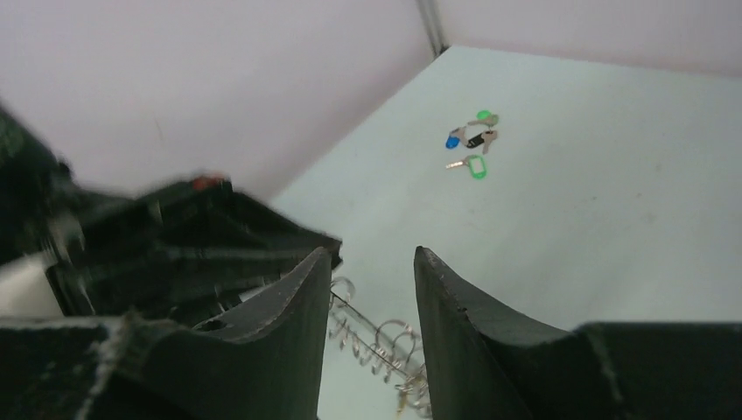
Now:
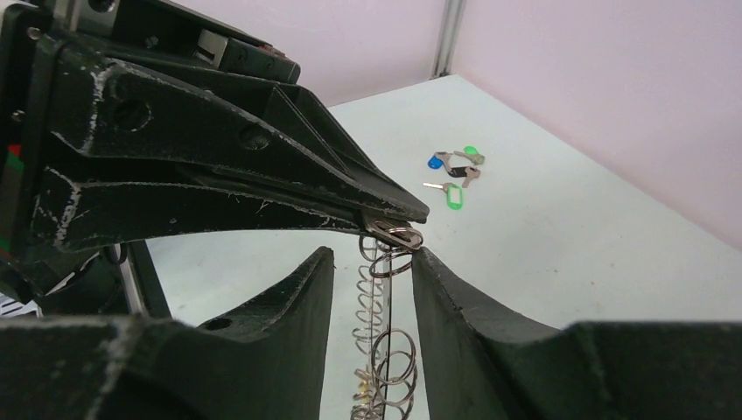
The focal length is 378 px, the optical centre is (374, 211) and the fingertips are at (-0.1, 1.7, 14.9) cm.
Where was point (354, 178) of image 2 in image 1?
[272, 249]
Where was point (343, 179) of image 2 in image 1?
[256, 259]
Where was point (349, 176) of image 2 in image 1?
[268, 249]
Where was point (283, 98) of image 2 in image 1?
[218, 214]
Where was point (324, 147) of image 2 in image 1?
[246, 239]
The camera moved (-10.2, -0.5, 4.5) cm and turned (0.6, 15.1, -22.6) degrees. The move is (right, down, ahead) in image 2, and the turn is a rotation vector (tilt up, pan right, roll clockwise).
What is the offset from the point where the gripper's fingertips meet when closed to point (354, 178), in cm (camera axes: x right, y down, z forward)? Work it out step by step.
Match in image 1: (272, 249)
Lens distortion: small
Without the rotation = (272, 249) rotated by (-0.6, -15.1, 22.6) degrees = (148, 189)
Disparity in x = 148 − 354 = -206 px
Pixels from centre = 148 − 374 = -226 px
Depth = (focal length × move right − pixels from centre × move ahead) / disparity = (378 × (-10.2) − (-226) × 4.5) / (-206) = (-3855.6 − (-1017)) / (-206) = -2838.6 / (-206) = 13.8 cm
Right of the camera = (x − centre x) × depth / focal length = (354 − 374) × 13.8 / 378 = -0.7 cm
Down from the camera = (y − centre y) × depth / focal length = (178 − 211) × 13.8 / 378 = -1.2 cm
Offset = (right, down, depth) − fingertips = (-0.7, -1.2, 13.8) − (-0.1, 1.7, 14.9) = (-0.6, -2.9, -1.1) cm
Would closing now pinch that exact spot? no
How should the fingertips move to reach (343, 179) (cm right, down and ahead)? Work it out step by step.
Match in image 1: (256, 259)
Lens distortion: small
Without the rotation = (256, 259) rotated by (-0.6, -15.1, 22.6) degrees = (124, 193)
Disparity in x = 124 − 343 = -219 px
Pixels from centre = 124 − 374 = -250 px
Depth = (focal length × move right − pixels from centre × move ahead) / disparity = (378 × (-10.2) − (-250) × 4.5) / (-219) = (-3855.6 − (-1125)) / (-219) = -2730.6 / (-219) = 12.5 cm
Right of the camera = (x − centre x) × depth / focal length = (343 − 374) × 12.5 / 378 = -1.0 cm
Down from the camera = (y − centre y) × depth / focal length = (179 − 211) × 12.5 / 378 = -1.1 cm
Offset = (right, down, depth) − fingertips = (-1.0, -1.1, 12.5) − (-0.1, 1.7, 14.9) = (-0.9, -2.8, -2.4) cm
Would closing now pinch that exact spot? no
